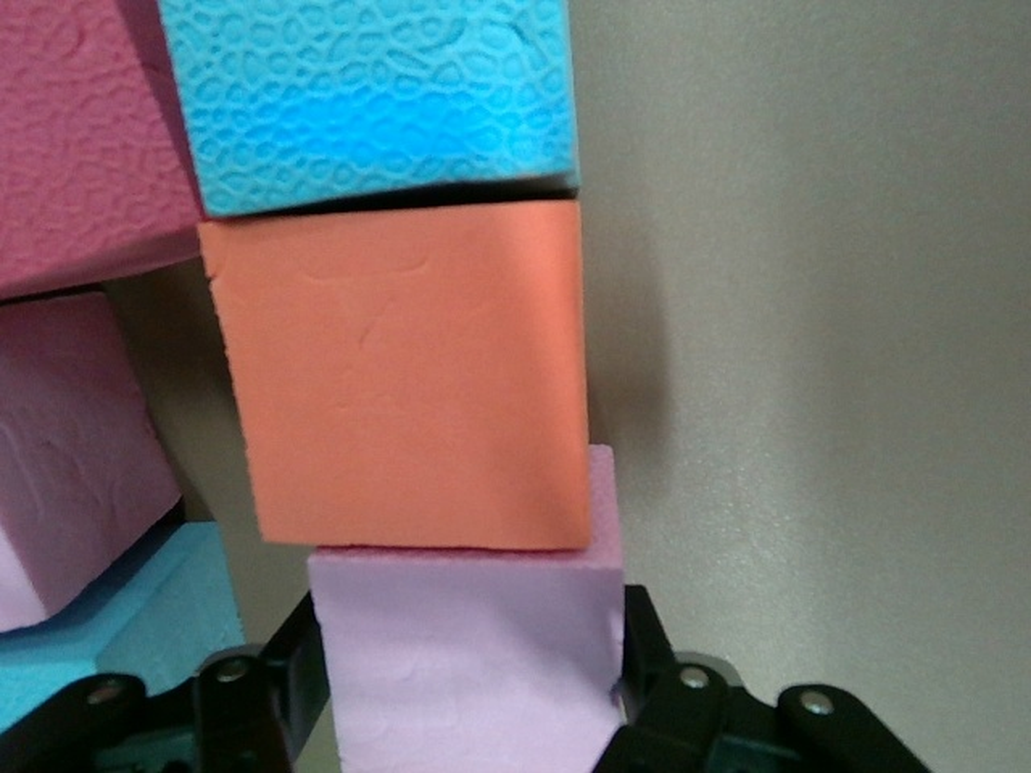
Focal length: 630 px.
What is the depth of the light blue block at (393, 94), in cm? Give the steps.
Actual size ~ 5.8 cm
Edge pixels: (184, 108), (571, 83)
Size in the image = sqrt((571 - 184)**2 + (108 - 83)**2) = 388 px
Depth = focal length * actual size / size in the image = 630 * 5.8 / 388 = 9.4 cm
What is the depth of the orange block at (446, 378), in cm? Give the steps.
Actual size ~ 6.0 cm
Edge pixels: (234, 386), (584, 374)
Size in the image = sqrt((584 - 234)**2 + (386 - 374)**2) = 350 px
Depth = focal length * actual size / size in the image = 630 * 6.0 / 350 = 10.8 cm
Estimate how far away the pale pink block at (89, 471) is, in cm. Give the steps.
Actual size ~ 7.2 cm
Edge pixels: (89, 293), (89, 582)
Size in the image = 582 - 293 = 289 px
Depth = focal length * actual size / size in the image = 630 * 7.2 / 289 = 15.7 cm
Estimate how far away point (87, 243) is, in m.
0.10
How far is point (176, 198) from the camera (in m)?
0.10
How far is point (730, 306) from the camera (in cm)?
15.3
